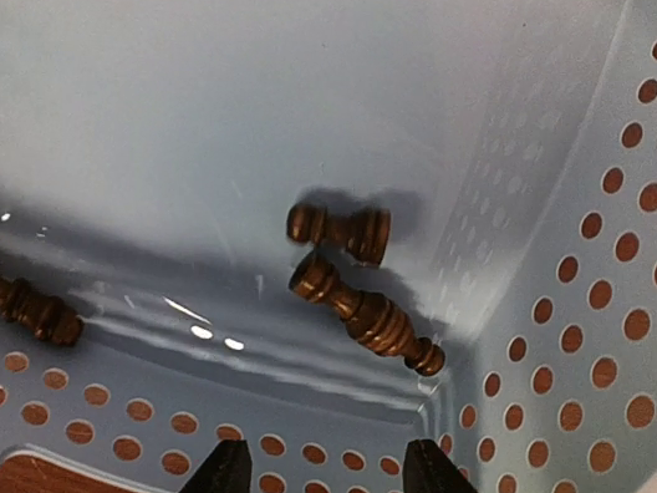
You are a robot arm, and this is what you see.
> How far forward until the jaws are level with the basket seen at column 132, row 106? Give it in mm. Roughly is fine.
About 46 mm.
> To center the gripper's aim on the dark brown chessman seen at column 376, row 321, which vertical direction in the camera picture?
Up.
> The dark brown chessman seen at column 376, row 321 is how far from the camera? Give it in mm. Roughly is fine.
About 125 mm.
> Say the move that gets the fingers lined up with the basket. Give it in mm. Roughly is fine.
Left by 52 mm, then up by 78 mm.
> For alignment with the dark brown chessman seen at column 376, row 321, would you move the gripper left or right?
Right.
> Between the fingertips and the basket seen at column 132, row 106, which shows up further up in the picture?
The basket seen at column 132, row 106.
